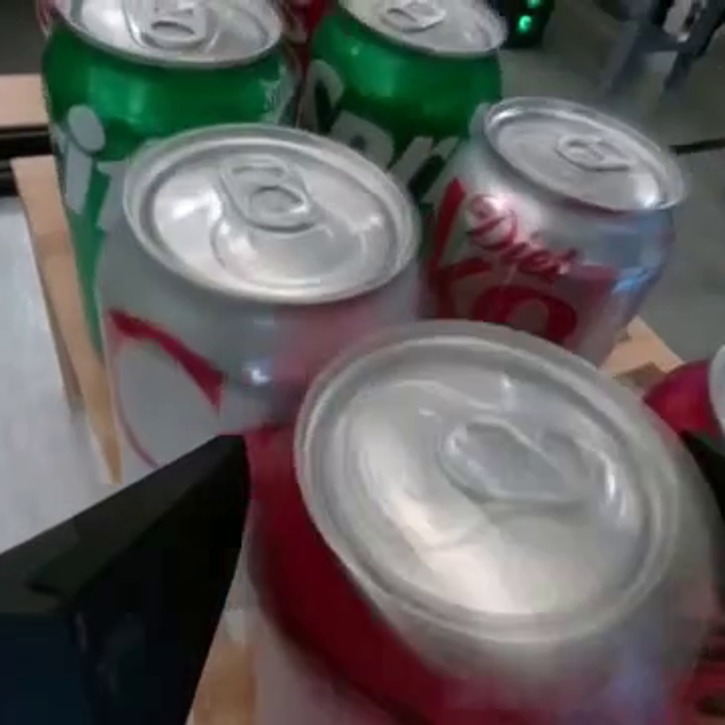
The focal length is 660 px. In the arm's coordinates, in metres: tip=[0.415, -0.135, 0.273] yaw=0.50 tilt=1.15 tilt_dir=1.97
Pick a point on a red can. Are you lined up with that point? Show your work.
Red can: pixel (484, 484)
Where the gripper would land if lowered straight down: (462, 473)
Gap right in the image ≈ -0.003 m
Gap up in the image ≈ -0.014 m
Image right, in the arm's axes = (cos(yaw), sin(yaw)) = (cos(0.50), sin(0.50)) = (0.878, 0.479)
Image up, in the arm's axes = (-sin(yaw), cos(yaw)) = (-0.479, 0.878)
Move = gap right × image right + gap up × image up = -0.003 × (0.878, 0.479) + (-0.014) × (-0.479, 0.878) = (0.004, -0.014) m
Target = tip + move = (0.415, -0.135) + (0.004, -0.014) = (0.419, -0.149) m
Distance to move = √(0.004² + (-0.014)²) = 0.015 m
Lined up (within 0.02 m)? 0.015 < 0.02, so yes
